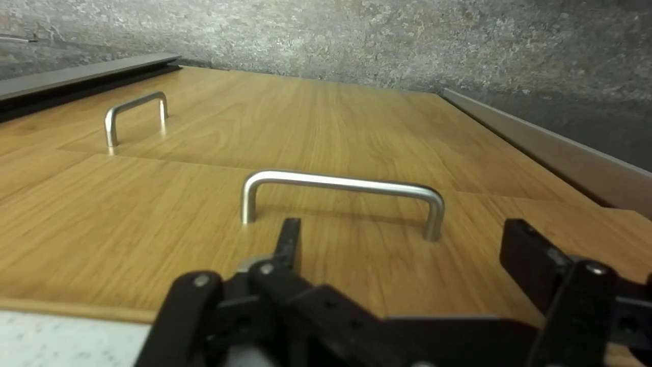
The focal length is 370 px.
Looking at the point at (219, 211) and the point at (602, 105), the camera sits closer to the point at (219, 211).
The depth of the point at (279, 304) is 99 mm.
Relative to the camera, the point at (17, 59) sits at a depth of 889 mm.
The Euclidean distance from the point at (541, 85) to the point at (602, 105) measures 158 mm.
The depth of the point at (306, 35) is 849 mm.
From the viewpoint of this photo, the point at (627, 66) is 848 mm away.
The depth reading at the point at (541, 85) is 873 mm.
